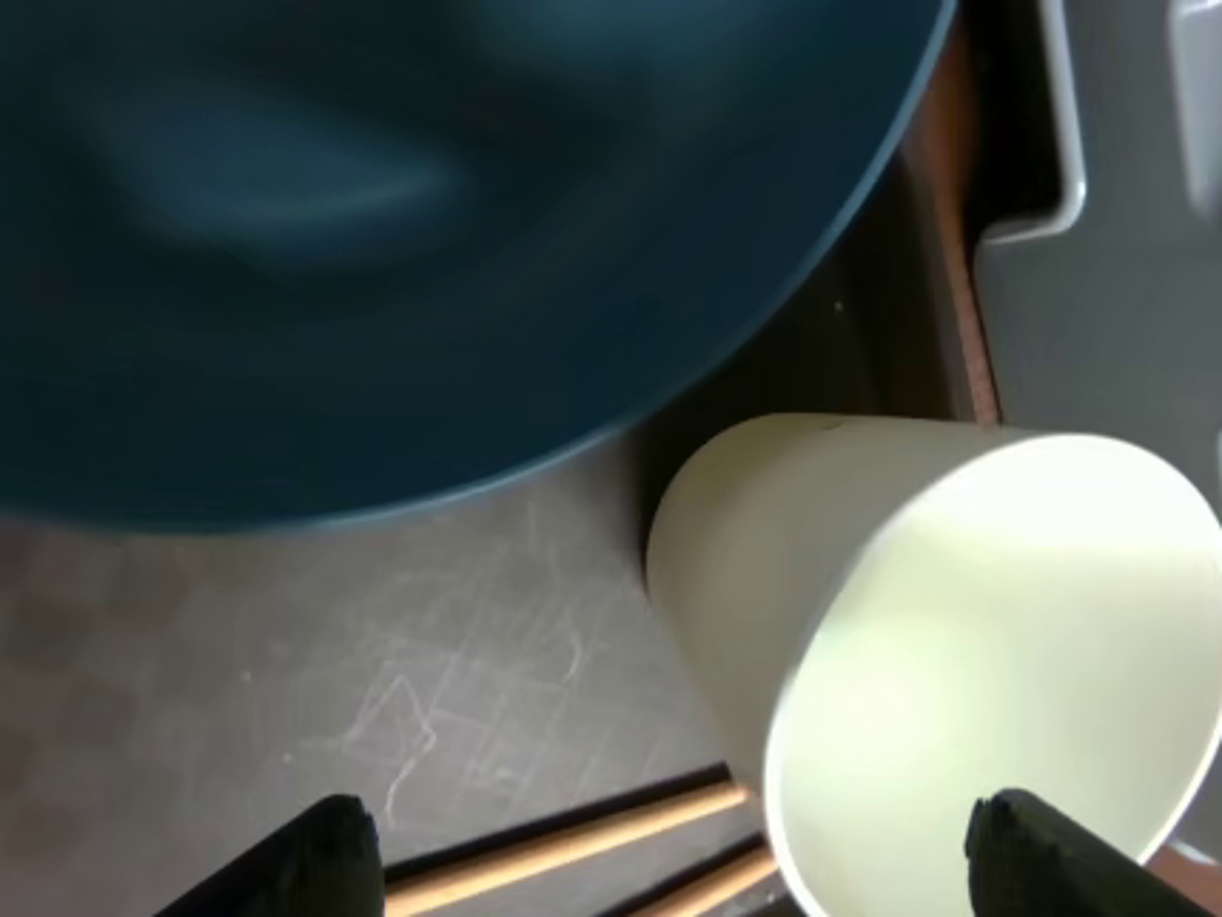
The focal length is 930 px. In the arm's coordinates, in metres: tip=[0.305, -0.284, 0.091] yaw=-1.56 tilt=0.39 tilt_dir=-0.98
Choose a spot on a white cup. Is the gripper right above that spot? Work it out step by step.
White cup: at (941, 670)
Where the gripper would land: (505, 570)
Gap right in the picture ≈ 0.071 m
Gap up in the picture ≈ -0.013 m
Picture right, in the arm's axes = (cos(yaw), sin(yaw)) = (cos(-1.56), sin(-1.56)) = (0.011, -1.000)
Picture up, in the arm's axes = (-sin(yaw), cos(yaw)) = (1.000, 0.011)
Move = gap right × picture right + gap up × picture up = 0.071 × (0.011, -1.000) + (-0.013) × (1.000, 0.011) = (-0.012, -0.071) m
Target = tip + move = (0.305, -0.284) + (-0.012, -0.071) = (0.293, -0.355) m
Length of the move = √((-0.012)² + (-0.071)²) = 0.072 m
Lined up (within 0.02 m)? 0.072 ≥ 0.02, so no
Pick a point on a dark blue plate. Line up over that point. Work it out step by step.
Dark blue plate: at (220, 266)
Where the gripper would land: (505, 570)
Gap right in the picture ≈ -0.045 m
Gap up in the picture ≈ 0.057 m
Picture right, in the arm's axes = (cos(yaw), sin(yaw)) = (cos(-1.56), sin(-1.56)) = (0.011, -1.000)
Picture up, in the arm's axes = (-sin(yaw), cos(yaw)) = (1.000, 0.011)
Move = gap right × picture right + gap up × picture up = -0.045 × (0.011, -1.000) + 0.057 × (1.000, 0.011) = (0.057, 0.046) m
Target = tip + move = (0.305, -0.284) + (0.057, 0.046) = (0.362, -0.238) m
Length of the move = √(0.057² + 0.046²) = 0.073 m
Already lined up (within 0.02 m)? 0.073 ≥ 0.02, so no
